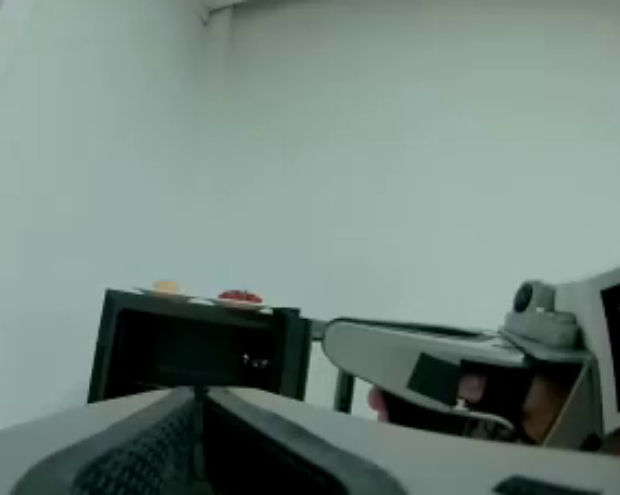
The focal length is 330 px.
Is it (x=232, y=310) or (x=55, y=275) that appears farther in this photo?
(x=55, y=275)

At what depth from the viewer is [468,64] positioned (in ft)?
4.382

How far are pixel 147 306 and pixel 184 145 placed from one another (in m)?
1.093

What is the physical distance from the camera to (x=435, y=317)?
1217mm

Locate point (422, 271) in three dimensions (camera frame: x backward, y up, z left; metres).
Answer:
(-1.251, -0.088, -0.411)

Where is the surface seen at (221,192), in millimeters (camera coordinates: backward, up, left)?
(-1465, 252, 396)

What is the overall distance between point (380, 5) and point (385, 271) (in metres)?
1.292

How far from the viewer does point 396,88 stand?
54.55 inches

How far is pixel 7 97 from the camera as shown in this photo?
581 millimetres

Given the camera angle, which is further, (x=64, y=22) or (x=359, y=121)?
(x=359, y=121)

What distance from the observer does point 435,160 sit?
1306 millimetres

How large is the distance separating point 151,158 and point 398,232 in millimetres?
1022

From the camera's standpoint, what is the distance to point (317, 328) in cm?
63.9

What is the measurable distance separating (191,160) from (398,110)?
97.2 cm

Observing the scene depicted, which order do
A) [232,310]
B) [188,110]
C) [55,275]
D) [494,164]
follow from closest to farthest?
[232,310]
[55,275]
[494,164]
[188,110]

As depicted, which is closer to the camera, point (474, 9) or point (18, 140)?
point (18, 140)

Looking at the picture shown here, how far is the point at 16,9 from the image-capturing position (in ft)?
1.789

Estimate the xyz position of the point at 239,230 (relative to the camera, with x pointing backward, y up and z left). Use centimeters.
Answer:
(-141.5, 7.5, 30.3)

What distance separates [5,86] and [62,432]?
3.305 ft

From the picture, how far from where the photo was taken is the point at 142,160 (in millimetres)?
1157

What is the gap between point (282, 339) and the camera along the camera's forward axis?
620 mm

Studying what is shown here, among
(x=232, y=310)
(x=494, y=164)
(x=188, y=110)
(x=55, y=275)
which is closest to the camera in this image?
(x=232, y=310)

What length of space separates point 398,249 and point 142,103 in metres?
1.156
